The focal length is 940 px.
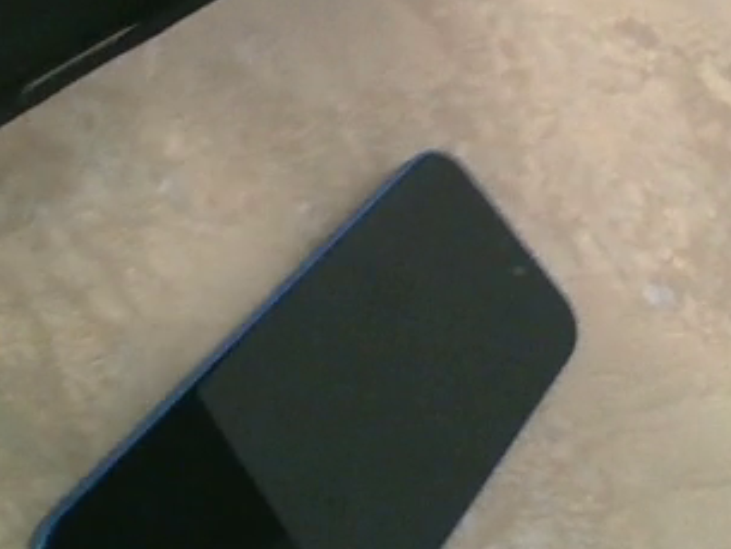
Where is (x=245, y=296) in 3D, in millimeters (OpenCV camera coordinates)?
(-28, 5, 222)

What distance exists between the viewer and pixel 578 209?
0.963ft

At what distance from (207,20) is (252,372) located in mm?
89

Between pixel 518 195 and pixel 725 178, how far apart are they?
10.7 centimetres

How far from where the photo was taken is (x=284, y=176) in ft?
0.772

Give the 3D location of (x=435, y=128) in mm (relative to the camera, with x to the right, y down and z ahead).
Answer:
(20, -42, 267)

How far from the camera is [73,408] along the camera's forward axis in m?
0.195

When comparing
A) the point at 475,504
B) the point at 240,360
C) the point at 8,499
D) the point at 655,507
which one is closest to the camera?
the point at 8,499

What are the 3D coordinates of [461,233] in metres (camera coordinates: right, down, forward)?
(0.026, -0.011, 0.254)

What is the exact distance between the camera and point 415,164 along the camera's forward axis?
0.254m

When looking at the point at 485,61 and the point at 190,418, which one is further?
the point at 485,61

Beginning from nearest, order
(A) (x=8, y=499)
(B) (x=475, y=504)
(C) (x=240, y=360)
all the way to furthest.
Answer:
(A) (x=8, y=499), (C) (x=240, y=360), (B) (x=475, y=504)

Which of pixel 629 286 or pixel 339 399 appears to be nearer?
pixel 339 399

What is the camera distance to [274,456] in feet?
0.694

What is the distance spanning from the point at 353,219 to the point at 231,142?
0.036 meters

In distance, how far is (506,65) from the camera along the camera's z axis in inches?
11.41

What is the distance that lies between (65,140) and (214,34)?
0.050m

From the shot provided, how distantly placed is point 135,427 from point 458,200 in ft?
0.348

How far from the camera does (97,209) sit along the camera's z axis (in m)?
0.206

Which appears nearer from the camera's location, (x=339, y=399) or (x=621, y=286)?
(x=339, y=399)

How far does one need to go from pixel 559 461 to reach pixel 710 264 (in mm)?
104

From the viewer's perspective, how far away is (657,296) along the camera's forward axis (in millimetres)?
306

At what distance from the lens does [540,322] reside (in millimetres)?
261
